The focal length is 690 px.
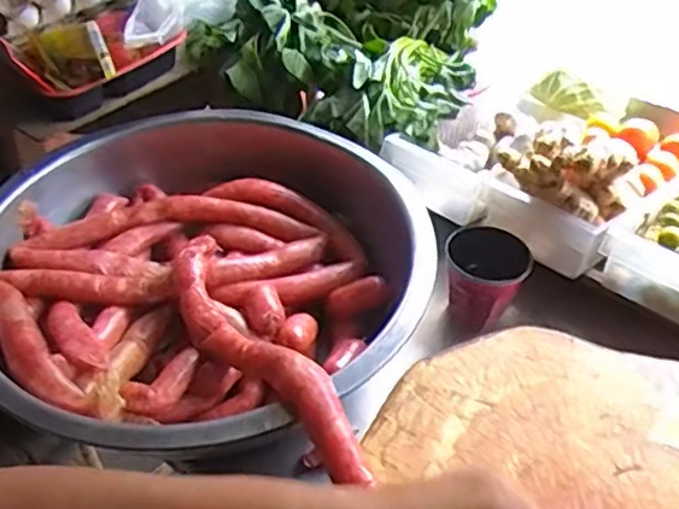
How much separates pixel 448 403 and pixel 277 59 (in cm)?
50.1

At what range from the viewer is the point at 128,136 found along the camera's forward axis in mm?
801

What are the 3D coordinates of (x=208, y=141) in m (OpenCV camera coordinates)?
(-0.160, -0.137, 0.827)

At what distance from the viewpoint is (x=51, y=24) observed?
0.843m

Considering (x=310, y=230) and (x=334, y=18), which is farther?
(x=334, y=18)

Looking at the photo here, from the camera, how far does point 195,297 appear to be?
0.642 m

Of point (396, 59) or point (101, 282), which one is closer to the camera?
point (101, 282)

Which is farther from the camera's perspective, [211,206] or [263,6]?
[263,6]

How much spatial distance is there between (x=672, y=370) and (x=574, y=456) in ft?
0.422

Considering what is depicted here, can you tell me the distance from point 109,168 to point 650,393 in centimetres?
60.5

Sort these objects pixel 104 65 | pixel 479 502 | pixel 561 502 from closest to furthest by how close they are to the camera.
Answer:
pixel 479 502 < pixel 561 502 < pixel 104 65

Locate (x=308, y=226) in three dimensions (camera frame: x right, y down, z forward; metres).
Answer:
(-0.036, -0.032, 0.772)

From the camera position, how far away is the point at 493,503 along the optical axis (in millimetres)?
313

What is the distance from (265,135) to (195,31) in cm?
17.2

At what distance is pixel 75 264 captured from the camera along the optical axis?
0.697 metres

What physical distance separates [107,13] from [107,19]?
10 mm

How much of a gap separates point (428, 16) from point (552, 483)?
0.669 metres

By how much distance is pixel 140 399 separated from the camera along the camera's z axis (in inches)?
23.26

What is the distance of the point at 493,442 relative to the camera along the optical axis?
544 millimetres

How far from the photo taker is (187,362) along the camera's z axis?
61.9 cm

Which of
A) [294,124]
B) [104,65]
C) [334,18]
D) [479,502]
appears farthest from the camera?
[334,18]

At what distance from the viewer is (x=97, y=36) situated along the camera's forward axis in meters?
0.726

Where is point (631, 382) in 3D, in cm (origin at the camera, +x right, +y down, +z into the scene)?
(23.7, 10.5, 58.7)
